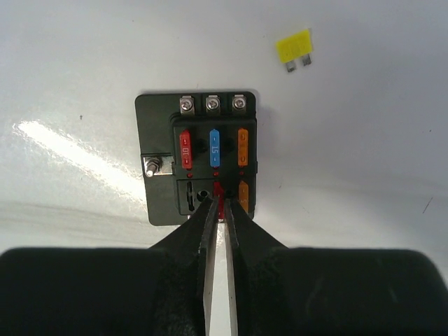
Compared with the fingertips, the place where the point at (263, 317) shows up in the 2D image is lower.
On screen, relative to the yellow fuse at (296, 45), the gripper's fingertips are lower.
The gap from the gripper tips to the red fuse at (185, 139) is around 3.8 centimeters.
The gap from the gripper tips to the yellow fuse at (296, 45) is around 10.0 centimeters.
